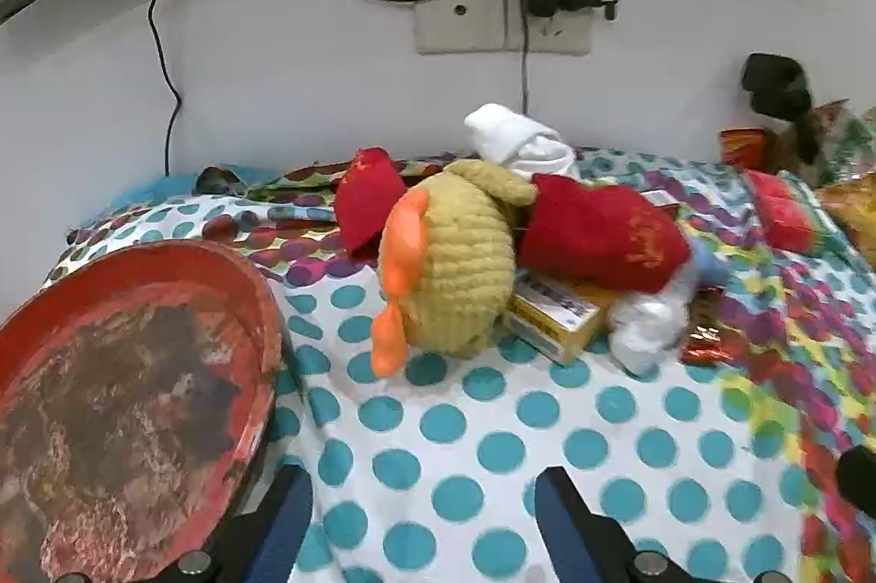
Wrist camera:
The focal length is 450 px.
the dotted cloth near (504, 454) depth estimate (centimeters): 22.2
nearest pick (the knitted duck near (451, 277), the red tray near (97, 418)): knitted duck
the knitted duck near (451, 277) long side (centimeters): 10.5
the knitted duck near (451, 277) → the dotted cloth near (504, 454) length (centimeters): 9.1
